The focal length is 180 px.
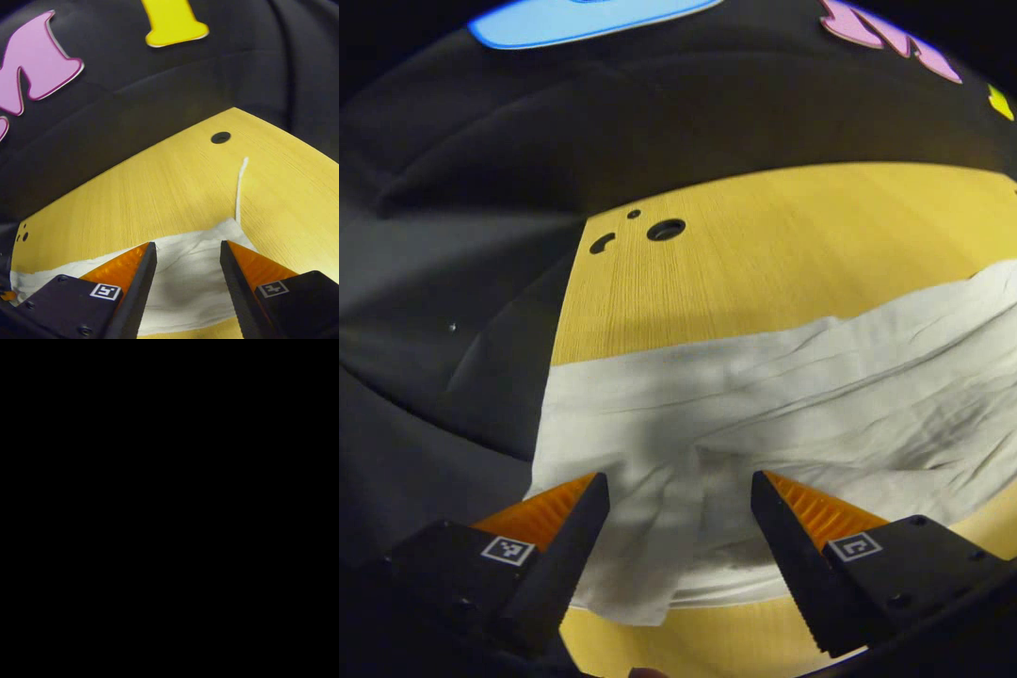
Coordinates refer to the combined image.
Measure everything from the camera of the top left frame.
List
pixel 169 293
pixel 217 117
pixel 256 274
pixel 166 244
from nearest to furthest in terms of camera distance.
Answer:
pixel 256 274 < pixel 169 293 < pixel 166 244 < pixel 217 117

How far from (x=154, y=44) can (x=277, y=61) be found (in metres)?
0.394

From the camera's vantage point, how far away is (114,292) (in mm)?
63

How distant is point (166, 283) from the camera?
192 millimetres

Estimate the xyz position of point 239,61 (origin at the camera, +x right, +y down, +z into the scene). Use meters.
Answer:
(0.198, -0.366, 0.391)

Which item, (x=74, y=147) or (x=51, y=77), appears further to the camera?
(x=74, y=147)

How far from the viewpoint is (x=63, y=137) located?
1.346 feet

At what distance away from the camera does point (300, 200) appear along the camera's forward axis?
21.6 centimetres

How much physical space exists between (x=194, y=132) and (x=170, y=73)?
0.210 m

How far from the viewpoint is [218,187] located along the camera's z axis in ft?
1.018

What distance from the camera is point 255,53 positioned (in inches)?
14.57

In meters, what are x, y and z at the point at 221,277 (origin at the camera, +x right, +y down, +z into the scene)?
(0.062, 0.154, 0.174)

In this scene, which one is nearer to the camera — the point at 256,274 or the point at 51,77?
the point at 256,274

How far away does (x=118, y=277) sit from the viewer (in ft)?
0.280

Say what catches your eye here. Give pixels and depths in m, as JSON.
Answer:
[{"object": "drawstring", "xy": [239, 187], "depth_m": 0.290}, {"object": "trousers", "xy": [188, 279], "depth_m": 0.188}]

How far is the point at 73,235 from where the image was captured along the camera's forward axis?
34.9 cm

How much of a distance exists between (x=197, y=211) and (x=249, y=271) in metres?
0.202

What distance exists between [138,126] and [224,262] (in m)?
0.442
